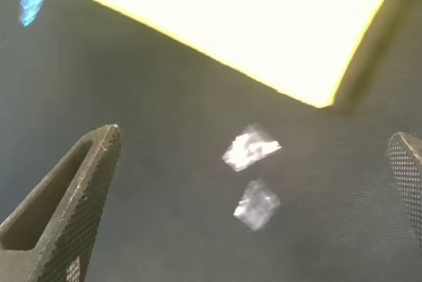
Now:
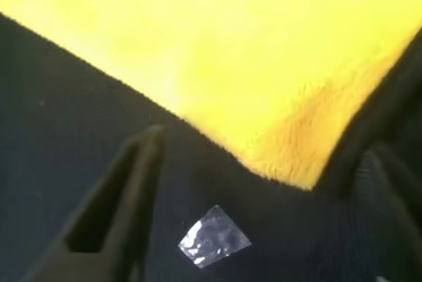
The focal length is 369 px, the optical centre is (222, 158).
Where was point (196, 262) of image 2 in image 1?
[236, 166]
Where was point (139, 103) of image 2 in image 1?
[202, 60]
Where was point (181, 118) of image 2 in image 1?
[231, 67]
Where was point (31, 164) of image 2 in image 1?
[121, 108]
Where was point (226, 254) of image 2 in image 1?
[258, 158]
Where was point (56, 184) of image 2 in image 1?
[139, 120]
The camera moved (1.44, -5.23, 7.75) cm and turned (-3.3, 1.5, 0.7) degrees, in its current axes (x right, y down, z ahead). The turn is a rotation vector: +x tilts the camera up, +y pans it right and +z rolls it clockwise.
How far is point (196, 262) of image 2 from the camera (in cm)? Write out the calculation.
In image 1: (236, 166)
Lens distortion: small
Corrected for the turn = (236, 166) rotated by (3.3, -1.5, -0.7) degrees = (226, 145)
Shift in y = 145 - 262 = -117 px
Pixels from centre = 145 - 158 = -13 px
Depth = (focal length * move down - pixels from centre * move ahead) / shift = (369 * (-5.23) - (-13) * 7.75) / (-117) = (-1929.87 - (-100.75)) / (-117) = -1829.12 / (-117) = 15.6 cm
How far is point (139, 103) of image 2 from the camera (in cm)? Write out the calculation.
In image 1: (202, 60)
Lens distortion: small
Corrected for the turn = (202, 60) rotated by (3.3, -1.5, -0.7) degrees = (191, 37)
Shift in y = 37 - 103 = -66 px
Pixels from centre = 37 - 158 = -121 px
Depth = (focal length * move down - pixels from centre * move ahead) / shift = (369 * (-5.23) - (-121) * 7.75) / (-66) = (-1929.87 - (-937.75)) / (-66) = -992.12 / (-66) = 15.0 cm
